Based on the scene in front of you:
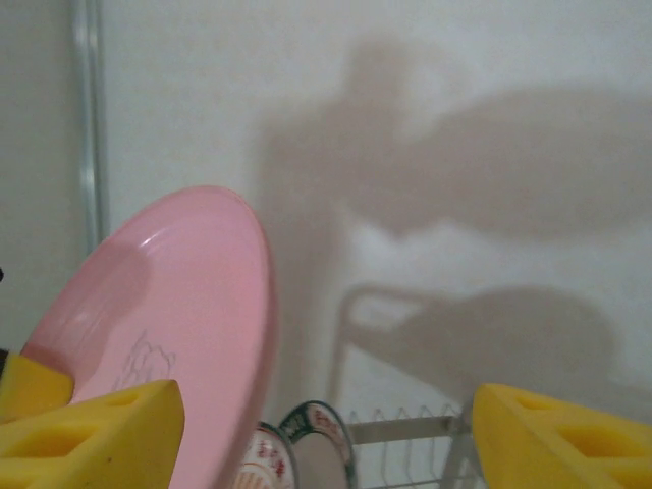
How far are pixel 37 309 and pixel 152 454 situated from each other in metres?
0.867

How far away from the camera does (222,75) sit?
589mm

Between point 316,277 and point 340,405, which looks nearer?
point 316,277

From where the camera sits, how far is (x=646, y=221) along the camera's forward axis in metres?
0.398

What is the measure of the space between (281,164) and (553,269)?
372mm

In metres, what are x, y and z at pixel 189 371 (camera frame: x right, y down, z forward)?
(-0.061, 0.055, 0.179)

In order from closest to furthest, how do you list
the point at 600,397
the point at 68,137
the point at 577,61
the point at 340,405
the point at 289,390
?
1. the point at 577,61
2. the point at 600,397
3. the point at 340,405
4. the point at 289,390
5. the point at 68,137

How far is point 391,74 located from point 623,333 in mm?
388

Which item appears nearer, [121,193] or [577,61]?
[577,61]

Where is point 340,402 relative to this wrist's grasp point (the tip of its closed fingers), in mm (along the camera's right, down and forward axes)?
(23, 209, 539)

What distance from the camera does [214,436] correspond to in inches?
5.57

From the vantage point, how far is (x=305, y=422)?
34.5cm

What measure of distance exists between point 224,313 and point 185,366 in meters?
0.031

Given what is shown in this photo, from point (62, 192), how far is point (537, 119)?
31.35 inches

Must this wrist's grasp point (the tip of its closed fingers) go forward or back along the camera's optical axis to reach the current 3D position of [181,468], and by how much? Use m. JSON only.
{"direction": "forward", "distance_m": 0.052}

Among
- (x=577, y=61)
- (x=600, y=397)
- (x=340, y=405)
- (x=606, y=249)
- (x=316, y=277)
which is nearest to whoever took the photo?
(x=577, y=61)

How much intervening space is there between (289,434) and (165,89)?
56.9cm

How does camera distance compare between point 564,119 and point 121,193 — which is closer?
point 564,119

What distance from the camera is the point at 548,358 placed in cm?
47.2

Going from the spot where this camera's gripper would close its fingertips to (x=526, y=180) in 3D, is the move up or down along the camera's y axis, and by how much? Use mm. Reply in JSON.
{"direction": "up", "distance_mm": 109}

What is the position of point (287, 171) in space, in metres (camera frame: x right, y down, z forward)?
(-0.054, -0.109, 0.572)

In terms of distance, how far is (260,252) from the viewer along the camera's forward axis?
0.177m

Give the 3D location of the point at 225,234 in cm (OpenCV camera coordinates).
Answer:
(-5.2, -0.7, 20.7)

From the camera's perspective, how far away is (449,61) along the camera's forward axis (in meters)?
0.439

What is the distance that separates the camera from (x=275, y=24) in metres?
0.527

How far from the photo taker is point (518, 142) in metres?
0.430

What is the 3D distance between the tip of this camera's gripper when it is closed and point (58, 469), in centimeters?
5.3
